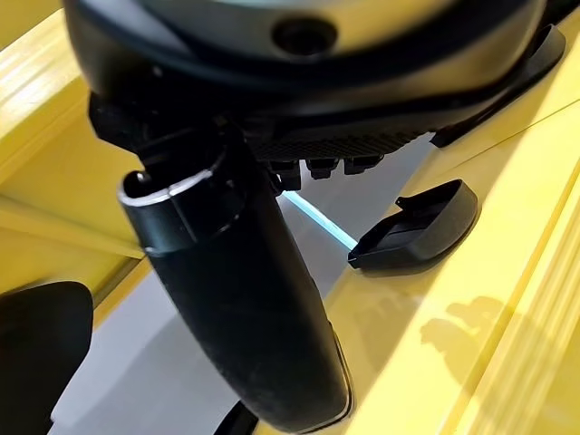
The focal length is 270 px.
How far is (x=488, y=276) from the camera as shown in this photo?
25.8 centimetres

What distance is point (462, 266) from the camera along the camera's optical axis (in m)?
0.298

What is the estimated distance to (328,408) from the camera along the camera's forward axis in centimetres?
7.7

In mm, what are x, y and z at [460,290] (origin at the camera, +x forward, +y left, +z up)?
(275, -171, -66)

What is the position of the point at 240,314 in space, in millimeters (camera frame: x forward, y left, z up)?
(60, 11, -20)

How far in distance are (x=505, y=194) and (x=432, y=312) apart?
0.167 metres

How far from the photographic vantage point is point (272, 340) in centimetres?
6.4

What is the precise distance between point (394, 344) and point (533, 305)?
0.134m

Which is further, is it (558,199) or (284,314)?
(558,199)

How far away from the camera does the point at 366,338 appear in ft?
1.165

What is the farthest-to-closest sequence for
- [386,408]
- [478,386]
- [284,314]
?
[386,408]
[478,386]
[284,314]

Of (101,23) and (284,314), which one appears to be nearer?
(101,23)

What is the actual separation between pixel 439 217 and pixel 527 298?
0.400ft

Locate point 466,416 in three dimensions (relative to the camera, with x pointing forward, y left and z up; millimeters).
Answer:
(189, -122, -133)

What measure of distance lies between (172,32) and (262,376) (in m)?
0.071

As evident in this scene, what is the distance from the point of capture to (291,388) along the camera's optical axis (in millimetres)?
71

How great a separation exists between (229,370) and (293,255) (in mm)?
33

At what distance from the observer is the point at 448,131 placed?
61.6 cm

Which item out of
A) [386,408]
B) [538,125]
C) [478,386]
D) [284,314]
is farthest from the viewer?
[538,125]

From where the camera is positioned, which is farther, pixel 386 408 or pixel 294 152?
pixel 386 408

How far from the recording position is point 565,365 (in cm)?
19.5

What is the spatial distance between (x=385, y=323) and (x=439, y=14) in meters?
0.356

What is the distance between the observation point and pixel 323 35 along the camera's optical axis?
0.131 feet
